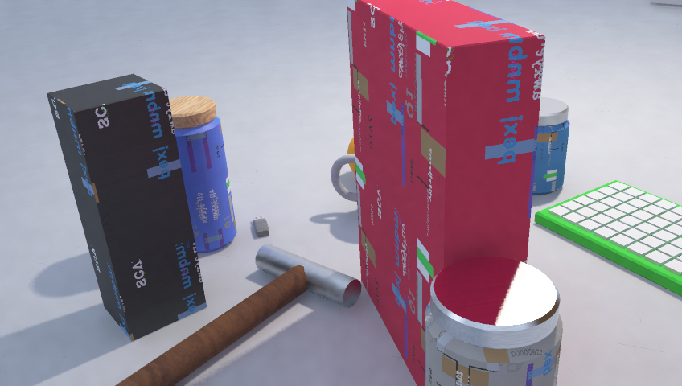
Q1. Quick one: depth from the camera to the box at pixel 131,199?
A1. About 50.7 centimeters from the camera.

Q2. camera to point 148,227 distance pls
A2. About 52.4 centimeters.

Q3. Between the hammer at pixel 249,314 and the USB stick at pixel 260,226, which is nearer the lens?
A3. The hammer sits closer.

